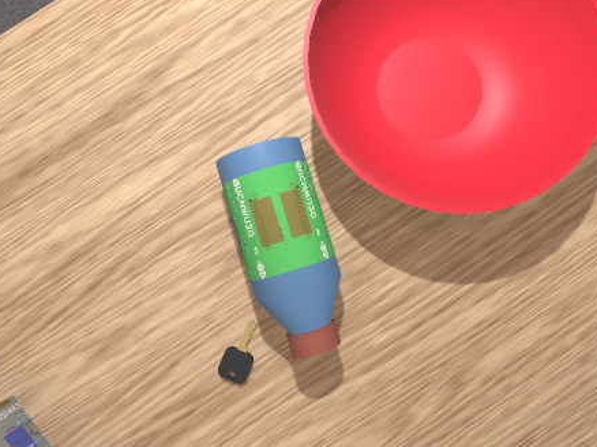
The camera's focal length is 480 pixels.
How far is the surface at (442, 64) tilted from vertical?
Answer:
90 deg
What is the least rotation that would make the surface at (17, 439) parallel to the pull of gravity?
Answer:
0 deg
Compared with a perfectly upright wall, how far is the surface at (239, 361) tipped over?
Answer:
90 deg
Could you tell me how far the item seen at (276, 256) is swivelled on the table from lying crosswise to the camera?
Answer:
73 deg
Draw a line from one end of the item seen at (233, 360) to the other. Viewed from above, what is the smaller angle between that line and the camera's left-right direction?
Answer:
68 deg
